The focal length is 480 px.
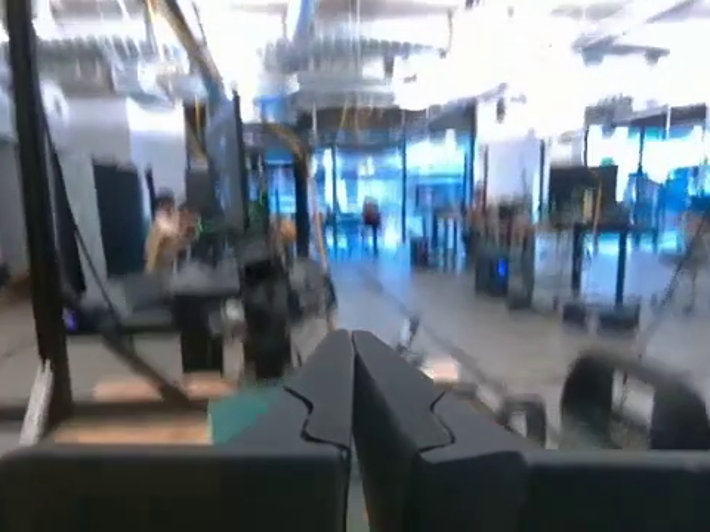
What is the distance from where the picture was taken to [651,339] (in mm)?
3805

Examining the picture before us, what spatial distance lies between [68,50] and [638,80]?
5207mm

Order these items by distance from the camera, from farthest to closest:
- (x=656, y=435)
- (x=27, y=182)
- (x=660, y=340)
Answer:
(x=660, y=340)
(x=27, y=182)
(x=656, y=435)

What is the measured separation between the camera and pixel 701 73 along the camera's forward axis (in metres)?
4.643

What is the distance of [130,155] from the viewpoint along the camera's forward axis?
4842 mm

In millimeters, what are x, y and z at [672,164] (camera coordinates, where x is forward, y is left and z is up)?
(4805, -2993, 960)

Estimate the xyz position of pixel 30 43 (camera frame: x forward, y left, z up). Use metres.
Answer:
(0.688, 0.498, 0.342)

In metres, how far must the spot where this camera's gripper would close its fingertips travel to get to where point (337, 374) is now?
0.029

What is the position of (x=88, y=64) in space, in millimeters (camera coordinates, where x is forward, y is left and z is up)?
(4084, 2400, 1818)

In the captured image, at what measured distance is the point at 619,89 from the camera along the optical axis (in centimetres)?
480.0

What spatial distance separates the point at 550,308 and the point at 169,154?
4.124 metres

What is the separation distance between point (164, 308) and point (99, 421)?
52.9 centimetres

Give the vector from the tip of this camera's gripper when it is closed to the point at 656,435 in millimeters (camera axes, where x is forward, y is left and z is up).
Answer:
(266, -223, -107)

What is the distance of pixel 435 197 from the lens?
5.413 m

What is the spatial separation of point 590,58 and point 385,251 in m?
2.730

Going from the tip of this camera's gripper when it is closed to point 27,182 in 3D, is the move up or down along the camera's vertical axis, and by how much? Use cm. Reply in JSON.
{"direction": "up", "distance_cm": 15.1}

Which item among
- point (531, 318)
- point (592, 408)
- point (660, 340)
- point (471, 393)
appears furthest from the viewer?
point (531, 318)

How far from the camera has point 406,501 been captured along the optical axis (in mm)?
65

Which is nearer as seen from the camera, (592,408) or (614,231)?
(592,408)

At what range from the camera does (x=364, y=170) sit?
5.326 m

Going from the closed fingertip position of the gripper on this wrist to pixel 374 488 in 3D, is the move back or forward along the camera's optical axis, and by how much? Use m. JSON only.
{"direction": "back", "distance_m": 0.029}

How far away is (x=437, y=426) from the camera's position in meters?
0.065

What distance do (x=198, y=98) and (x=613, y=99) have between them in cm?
412.9

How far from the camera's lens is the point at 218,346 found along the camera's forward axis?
1.254 meters

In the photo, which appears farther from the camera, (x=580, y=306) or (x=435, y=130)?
(x=435, y=130)

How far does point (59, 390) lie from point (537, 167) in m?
5.086
